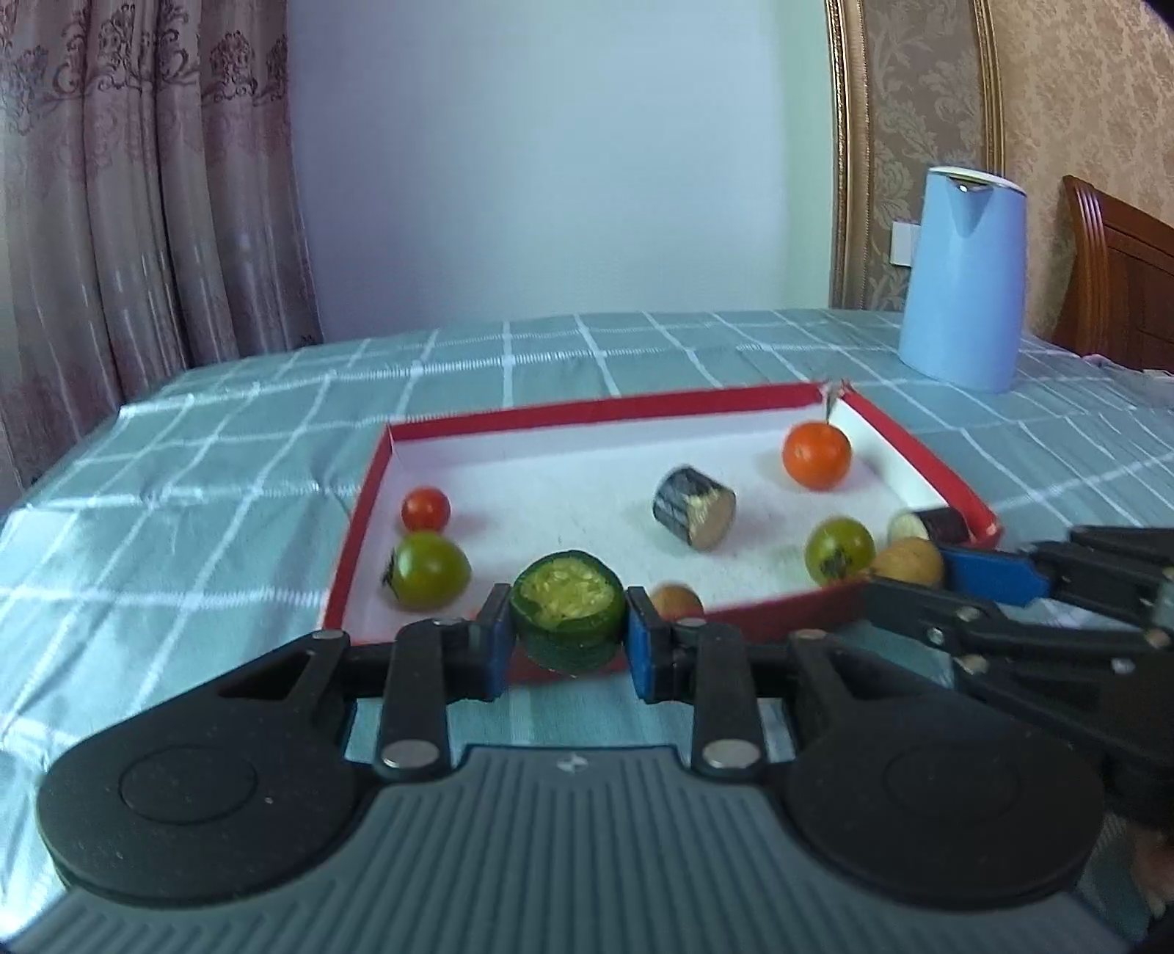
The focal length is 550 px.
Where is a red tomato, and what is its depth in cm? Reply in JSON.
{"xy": [425, 508], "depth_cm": 27.6}
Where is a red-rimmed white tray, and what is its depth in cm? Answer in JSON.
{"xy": [536, 481], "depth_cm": 33.1}
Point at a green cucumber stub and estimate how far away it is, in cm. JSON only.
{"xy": [564, 601], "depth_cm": 13.7}
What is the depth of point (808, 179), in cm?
94.8
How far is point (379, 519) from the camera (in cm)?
28.5
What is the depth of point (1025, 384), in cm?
47.6
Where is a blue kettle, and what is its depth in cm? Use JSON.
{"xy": [963, 303], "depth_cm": 44.0}
